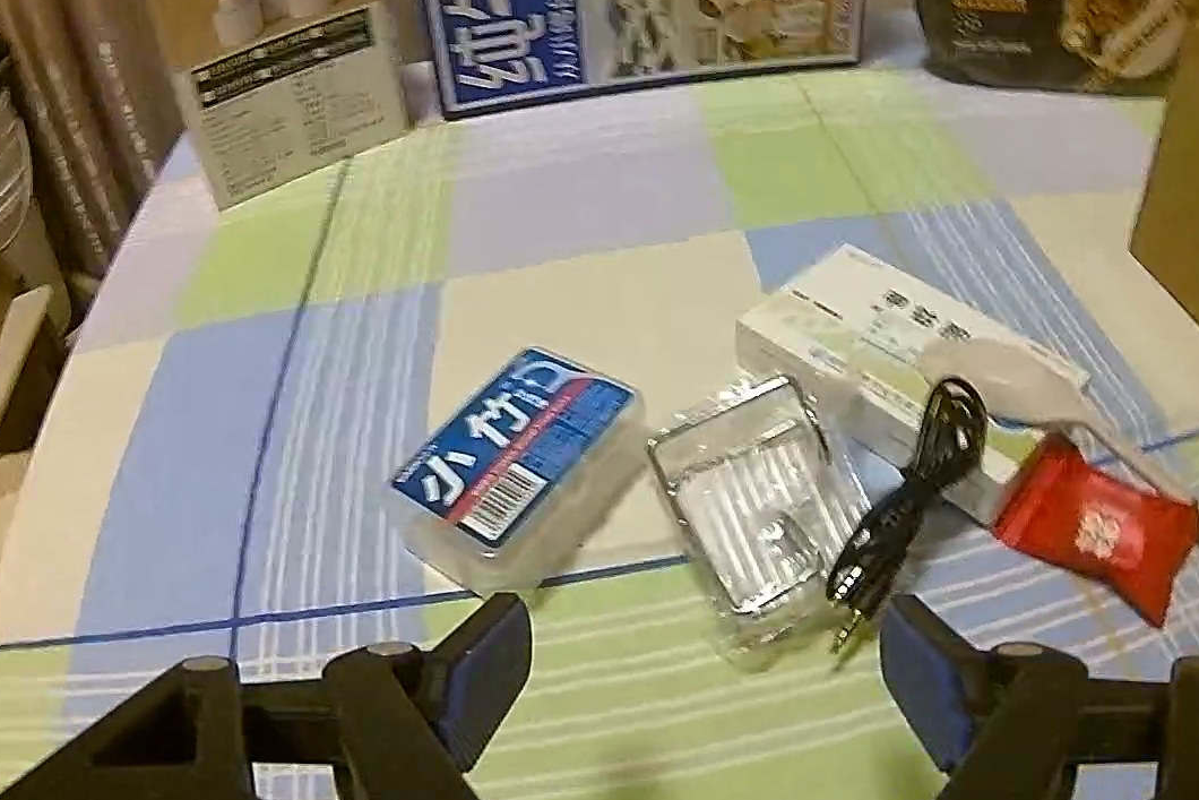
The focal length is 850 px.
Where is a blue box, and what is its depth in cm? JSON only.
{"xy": [523, 467], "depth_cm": 25.9}
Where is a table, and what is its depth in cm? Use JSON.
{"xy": [613, 230], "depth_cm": 40.1}
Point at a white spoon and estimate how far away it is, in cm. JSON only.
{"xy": [1043, 411], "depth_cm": 27.8}
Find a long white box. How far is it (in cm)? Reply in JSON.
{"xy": [896, 354], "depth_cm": 30.2}
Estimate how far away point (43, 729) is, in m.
0.21
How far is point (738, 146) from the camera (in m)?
0.46
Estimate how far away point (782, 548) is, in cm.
24.3
